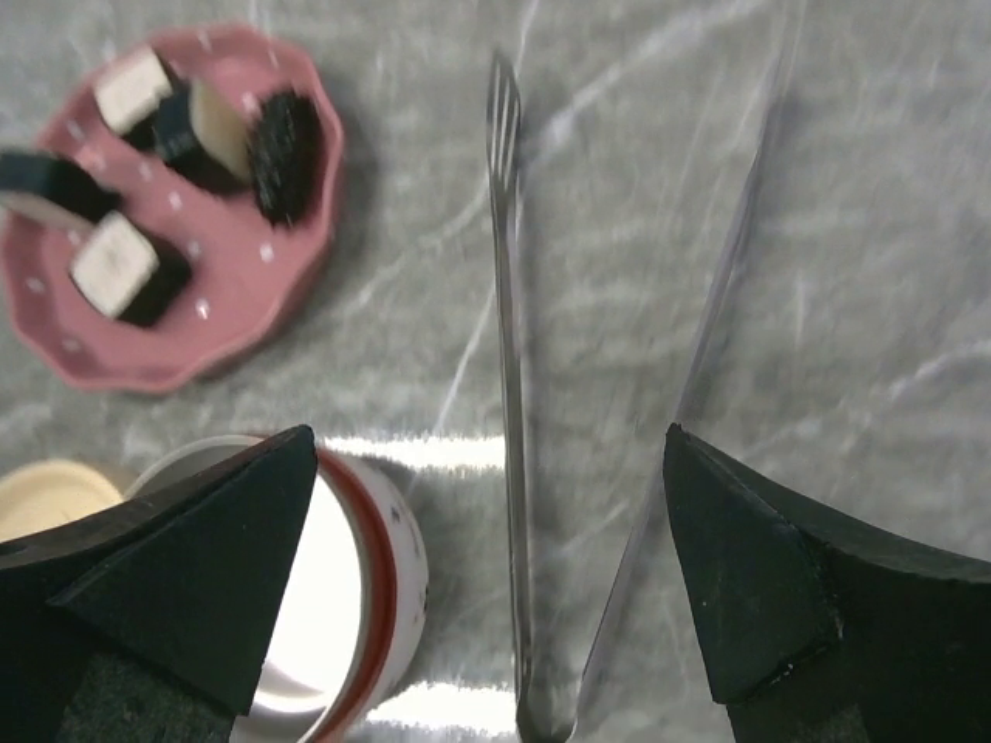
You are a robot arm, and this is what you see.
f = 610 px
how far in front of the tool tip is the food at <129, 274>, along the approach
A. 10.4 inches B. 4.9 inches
B. 4.9 inches

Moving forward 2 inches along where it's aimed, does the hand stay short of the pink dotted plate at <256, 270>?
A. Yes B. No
A. Yes

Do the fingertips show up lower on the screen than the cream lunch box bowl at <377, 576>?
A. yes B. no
B. no

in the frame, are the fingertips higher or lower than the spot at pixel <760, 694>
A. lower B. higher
B. higher

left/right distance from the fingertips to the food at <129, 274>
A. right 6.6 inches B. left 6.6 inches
B. left 6.6 inches

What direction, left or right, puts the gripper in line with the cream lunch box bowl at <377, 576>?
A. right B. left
B. left

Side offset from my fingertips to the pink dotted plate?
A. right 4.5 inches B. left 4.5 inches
B. left 4.5 inches

